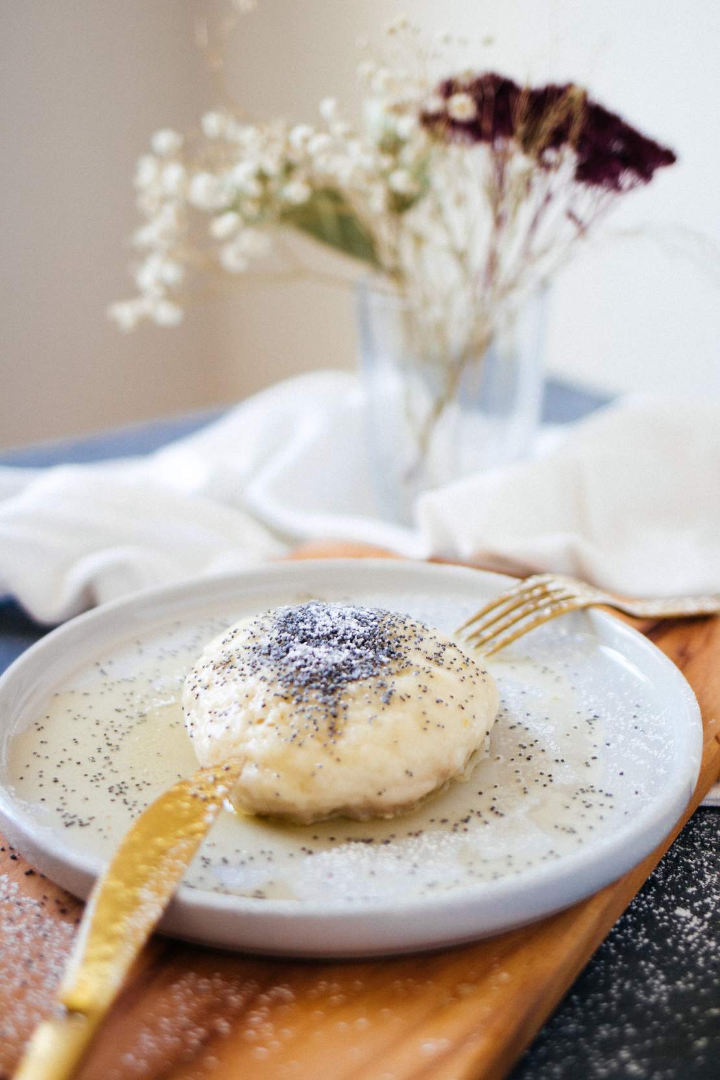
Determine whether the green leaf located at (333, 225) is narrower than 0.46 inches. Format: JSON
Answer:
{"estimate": false}
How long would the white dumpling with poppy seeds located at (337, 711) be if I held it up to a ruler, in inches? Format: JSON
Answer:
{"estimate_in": 3.8}
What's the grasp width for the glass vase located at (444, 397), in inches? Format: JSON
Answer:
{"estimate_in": 4.1}
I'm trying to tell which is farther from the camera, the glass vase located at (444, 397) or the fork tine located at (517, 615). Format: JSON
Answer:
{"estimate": "glass vase"}
